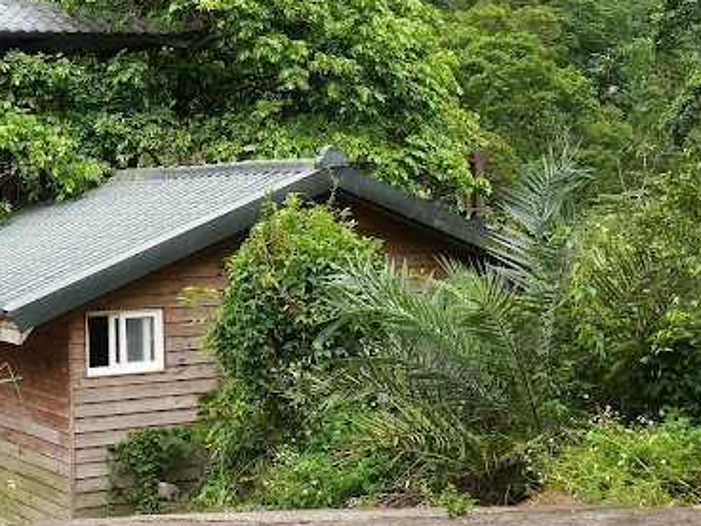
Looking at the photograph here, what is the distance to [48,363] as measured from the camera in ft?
40.8

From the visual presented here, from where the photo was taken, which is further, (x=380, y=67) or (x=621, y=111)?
(x=621, y=111)

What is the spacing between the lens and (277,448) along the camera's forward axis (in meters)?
10.8

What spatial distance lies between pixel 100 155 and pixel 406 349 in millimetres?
8210

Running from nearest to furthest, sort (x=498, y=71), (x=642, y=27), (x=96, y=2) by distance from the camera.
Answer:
(x=96, y=2), (x=498, y=71), (x=642, y=27)

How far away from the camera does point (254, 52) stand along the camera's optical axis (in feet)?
60.0

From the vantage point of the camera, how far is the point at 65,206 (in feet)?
51.2

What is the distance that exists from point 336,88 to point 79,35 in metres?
4.21

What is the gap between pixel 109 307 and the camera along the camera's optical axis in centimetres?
1219

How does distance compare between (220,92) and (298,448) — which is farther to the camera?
(220,92)

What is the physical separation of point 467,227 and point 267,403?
4.21m

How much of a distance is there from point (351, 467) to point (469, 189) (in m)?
11.4

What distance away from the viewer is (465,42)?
28.5 m

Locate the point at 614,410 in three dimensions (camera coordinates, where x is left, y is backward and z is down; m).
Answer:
(-1.73, -9.66, 0.97)

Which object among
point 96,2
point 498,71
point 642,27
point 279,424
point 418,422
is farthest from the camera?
point 642,27

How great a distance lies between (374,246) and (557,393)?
2266 millimetres

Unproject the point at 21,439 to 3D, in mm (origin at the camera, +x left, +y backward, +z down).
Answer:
(3134, -12968, 1695)

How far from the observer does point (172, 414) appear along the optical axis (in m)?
12.6

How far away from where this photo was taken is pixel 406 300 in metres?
9.55

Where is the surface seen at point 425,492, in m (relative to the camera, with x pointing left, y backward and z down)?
(-0.44, -8.79, 1.41)

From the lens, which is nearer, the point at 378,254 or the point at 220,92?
the point at 378,254

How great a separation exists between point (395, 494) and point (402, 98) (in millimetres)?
11734

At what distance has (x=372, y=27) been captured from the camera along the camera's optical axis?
19.8 meters
